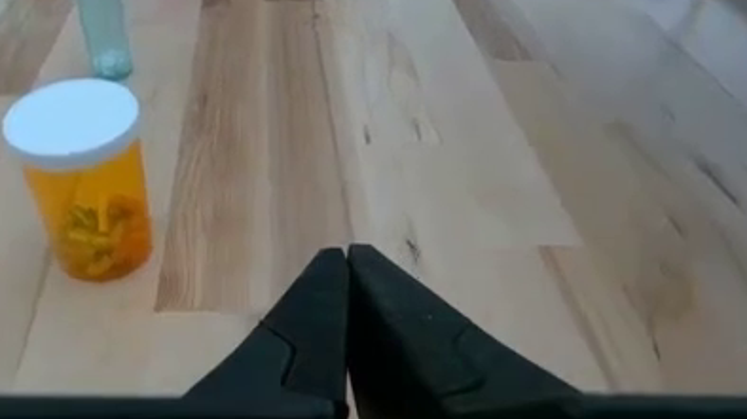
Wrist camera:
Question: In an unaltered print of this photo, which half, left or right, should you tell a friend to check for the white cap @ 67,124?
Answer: left

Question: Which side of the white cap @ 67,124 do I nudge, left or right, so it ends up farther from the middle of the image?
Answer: right

